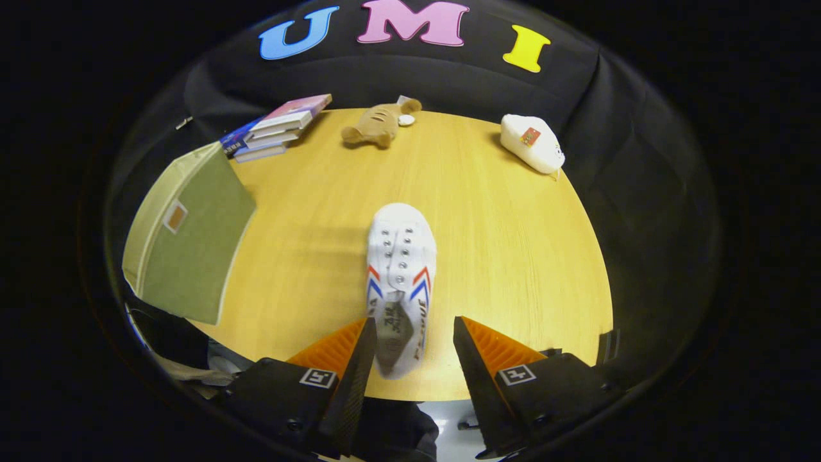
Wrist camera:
Where in 3D space is the white shoe, relative to the camera? Use the camera axes x right, y down, z forward and give the answer in centimetres. -> (-1.6, 3.8, 22.4)
